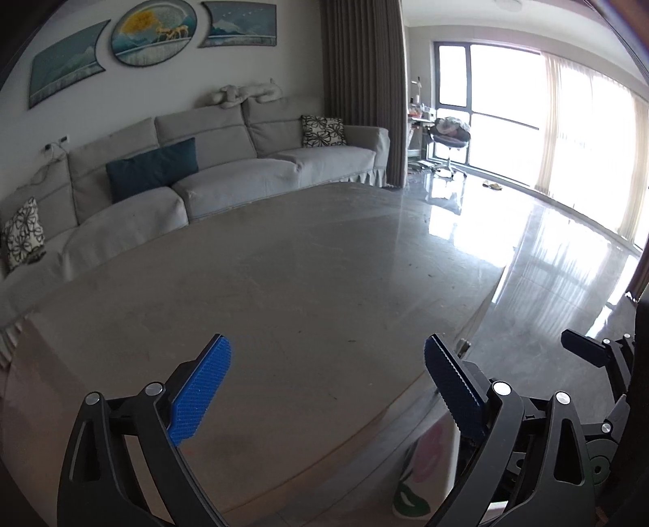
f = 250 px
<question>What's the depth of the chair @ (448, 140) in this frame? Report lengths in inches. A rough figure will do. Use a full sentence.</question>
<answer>The estimated depth of the chair @ (448, 140) from the camera is 102 inches.</answer>
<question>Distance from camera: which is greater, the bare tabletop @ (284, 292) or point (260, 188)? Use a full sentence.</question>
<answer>When the bare tabletop @ (284, 292) and point (260, 188) are compared by camera distance, the farther is point (260, 188).</answer>
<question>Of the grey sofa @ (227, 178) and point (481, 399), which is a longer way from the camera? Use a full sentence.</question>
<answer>Seen from the camera, of the grey sofa @ (227, 178) and point (481, 399) the further one is the grey sofa @ (227, 178).</answer>
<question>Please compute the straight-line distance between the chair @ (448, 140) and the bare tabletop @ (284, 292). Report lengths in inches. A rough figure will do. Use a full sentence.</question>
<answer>distance from the chair @ (448, 140) to the bare tabletop @ (284, 292) is roughly 127 inches</answer>
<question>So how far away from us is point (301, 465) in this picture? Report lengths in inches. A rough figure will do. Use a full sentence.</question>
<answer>The distance between the lens and point (301, 465) is 7 inches.</answer>
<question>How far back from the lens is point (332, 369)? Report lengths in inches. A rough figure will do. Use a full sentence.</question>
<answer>The z-distance from the camera to point (332, 369) is 11 inches.</answer>
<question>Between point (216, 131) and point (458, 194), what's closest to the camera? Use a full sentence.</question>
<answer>The nearer to the camera, of point (216, 131) and point (458, 194), is point (216, 131).</answer>
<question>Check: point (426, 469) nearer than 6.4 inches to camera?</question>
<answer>no</answer>
